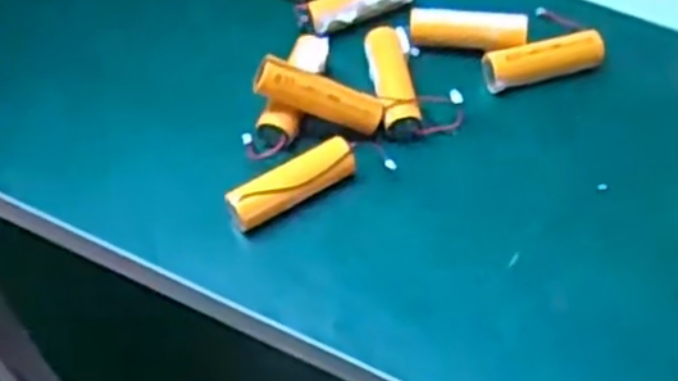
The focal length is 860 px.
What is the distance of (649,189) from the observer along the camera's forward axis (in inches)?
18.54

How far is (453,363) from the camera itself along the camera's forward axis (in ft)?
1.396

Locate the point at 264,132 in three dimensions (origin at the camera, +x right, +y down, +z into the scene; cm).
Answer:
(-4.2, -3.3, 49.0)

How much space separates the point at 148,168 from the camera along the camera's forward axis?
0.505 m

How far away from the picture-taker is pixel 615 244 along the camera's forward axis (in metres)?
0.455

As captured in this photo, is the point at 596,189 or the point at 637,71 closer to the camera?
the point at 596,189

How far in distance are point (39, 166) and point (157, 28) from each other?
12.1 cm

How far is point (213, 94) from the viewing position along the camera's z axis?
21.04 inches

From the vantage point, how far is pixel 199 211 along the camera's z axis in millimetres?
478

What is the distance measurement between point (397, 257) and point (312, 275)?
1.81 inches

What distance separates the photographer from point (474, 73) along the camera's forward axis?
52.6 cm

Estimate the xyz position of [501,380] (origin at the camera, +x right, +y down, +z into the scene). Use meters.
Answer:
(0.080, 0.094, 0.424)

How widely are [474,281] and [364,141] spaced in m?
0.104

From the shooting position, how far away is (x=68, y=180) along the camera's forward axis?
501 millimetres

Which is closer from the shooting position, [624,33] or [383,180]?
[383,180]

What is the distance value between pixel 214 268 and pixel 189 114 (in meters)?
0.116

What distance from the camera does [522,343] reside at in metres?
0.432

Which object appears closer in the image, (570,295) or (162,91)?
(570,295)

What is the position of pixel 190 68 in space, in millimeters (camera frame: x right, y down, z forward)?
(-93, -77, 547)

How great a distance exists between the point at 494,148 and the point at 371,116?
75 millimetres

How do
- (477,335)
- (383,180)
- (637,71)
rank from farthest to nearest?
(637,71), (383,180), (477,335)

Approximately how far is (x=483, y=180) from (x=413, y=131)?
0.049 meters

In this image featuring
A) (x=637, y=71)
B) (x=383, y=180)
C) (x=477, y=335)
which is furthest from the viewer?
(x=637, y=71)
